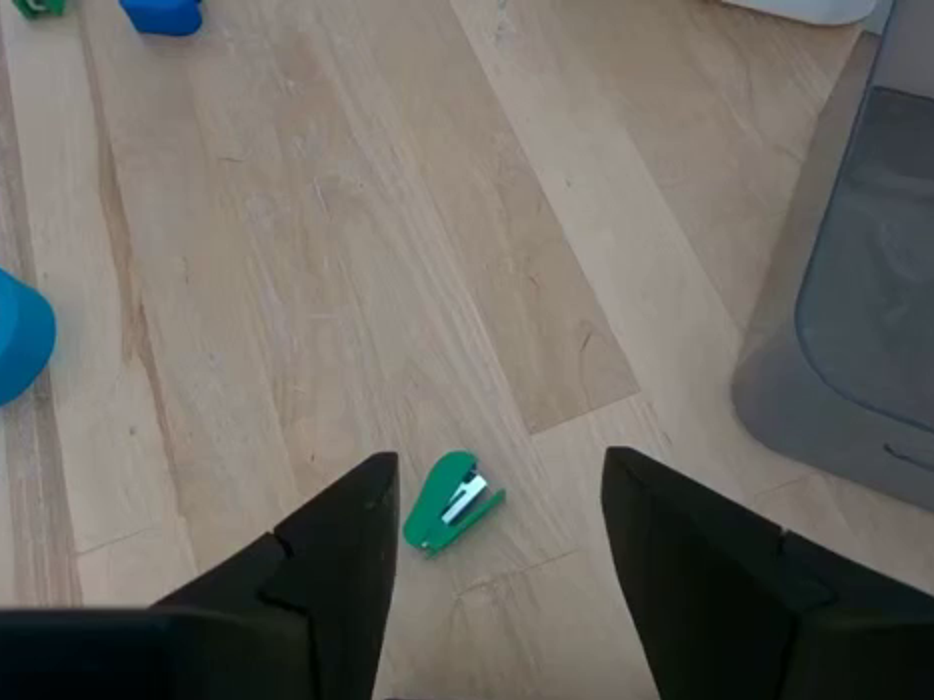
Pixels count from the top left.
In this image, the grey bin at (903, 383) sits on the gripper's right.
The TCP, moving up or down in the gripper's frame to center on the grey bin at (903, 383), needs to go 4 cm down.
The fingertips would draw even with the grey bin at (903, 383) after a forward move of 13 cm.
